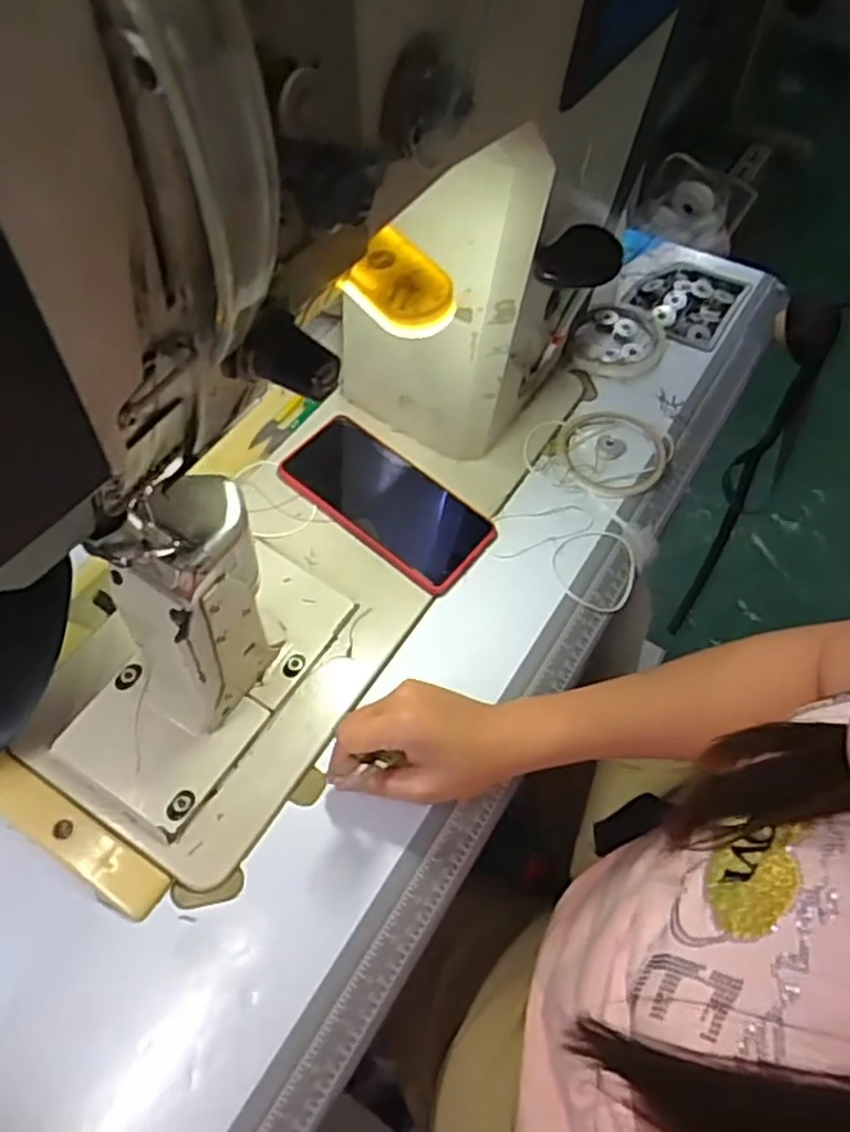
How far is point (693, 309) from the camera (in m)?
0.72
